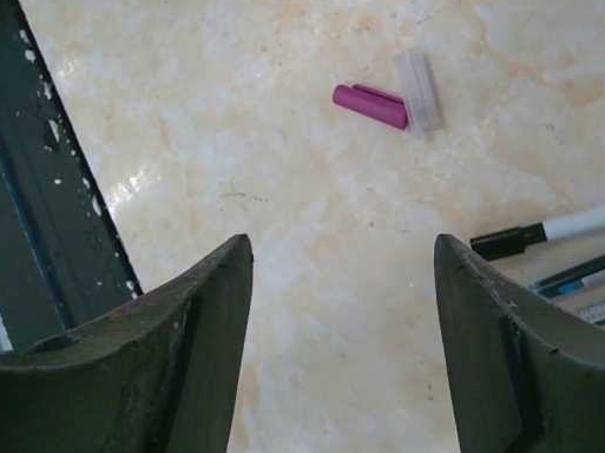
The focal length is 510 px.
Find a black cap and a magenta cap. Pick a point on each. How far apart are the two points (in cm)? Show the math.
Black cap: pixel (501, 244), depth ~ 23.1 cm
Magenta cap: pixel (373, 103), depth ~ 25.7 cm
Offset across the image ~ 8.9 cm
Depth offset = 25.7 - 23.1 = 2.6 cm
Straight-line distance = sqrt(offset across the image**2 + depth offset**2) = sqrt(8.9**2 + 2.6**2) = 9.3 cm
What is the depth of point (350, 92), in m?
0.262
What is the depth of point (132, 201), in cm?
32.6
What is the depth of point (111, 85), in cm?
33.5
